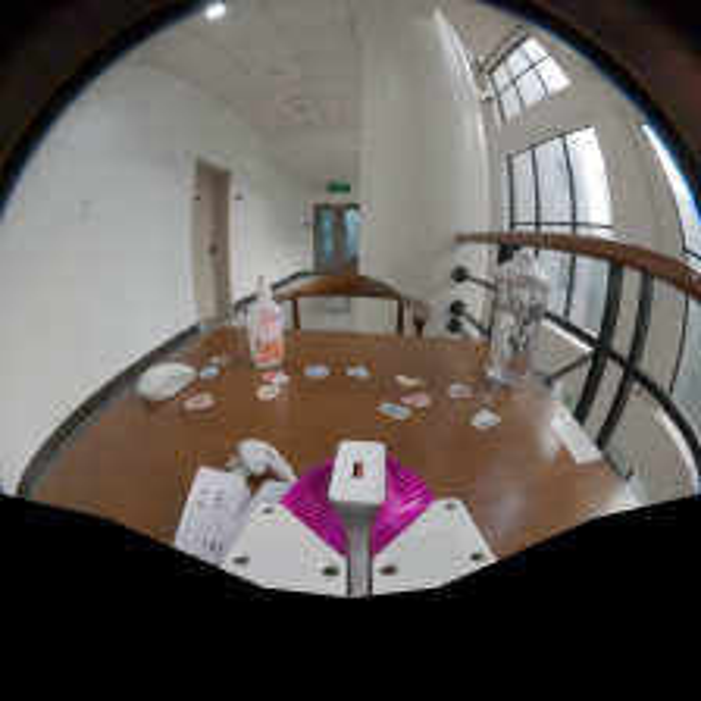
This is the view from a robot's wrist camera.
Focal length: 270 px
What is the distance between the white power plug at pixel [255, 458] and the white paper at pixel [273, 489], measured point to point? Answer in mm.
43 millimetres

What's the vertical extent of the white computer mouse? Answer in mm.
35 millimetres

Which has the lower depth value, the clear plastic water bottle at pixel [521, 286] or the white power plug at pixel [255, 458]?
the white power plug

